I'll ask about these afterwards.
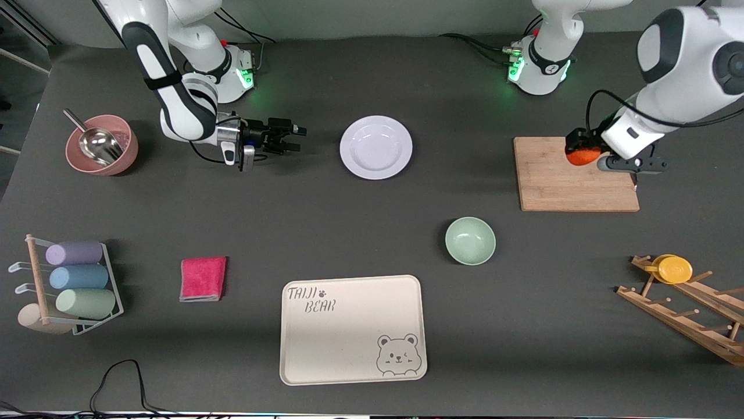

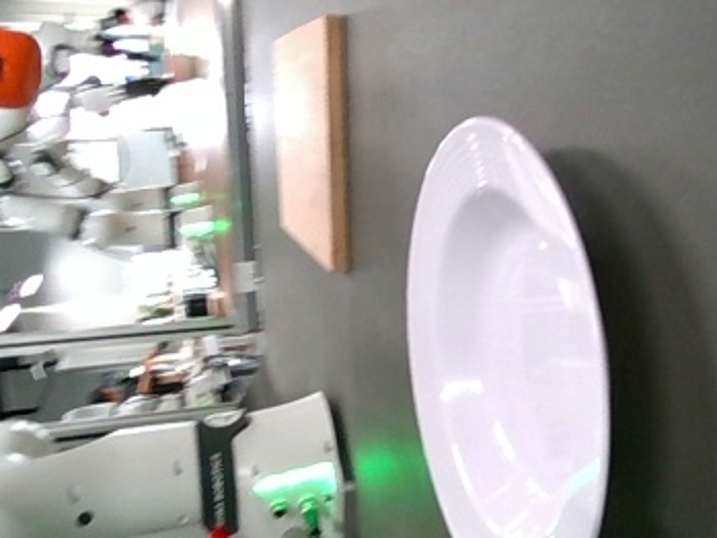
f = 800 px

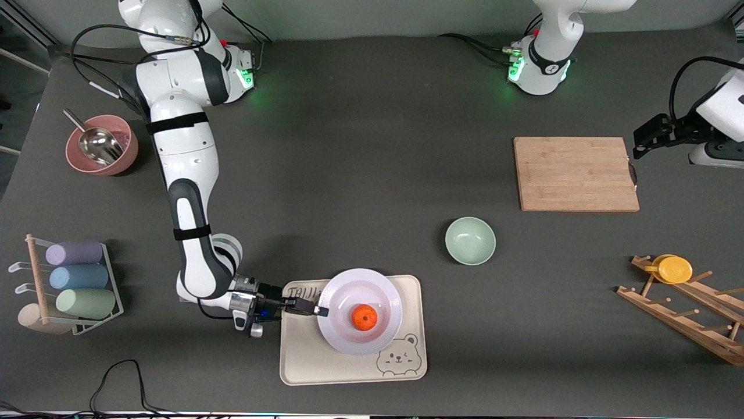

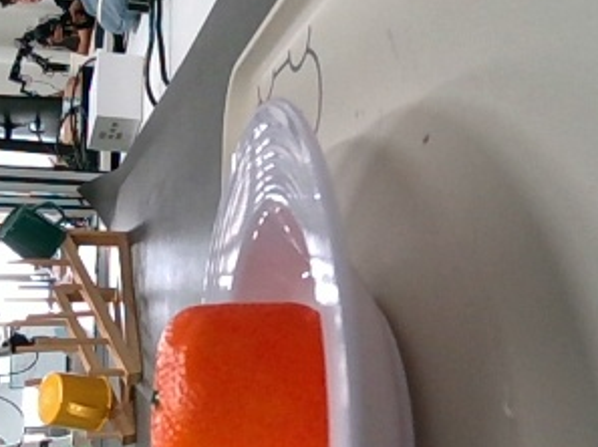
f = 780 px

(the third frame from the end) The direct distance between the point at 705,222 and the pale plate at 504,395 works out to 16.9cm.
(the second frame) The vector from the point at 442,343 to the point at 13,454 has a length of 56.3cm.
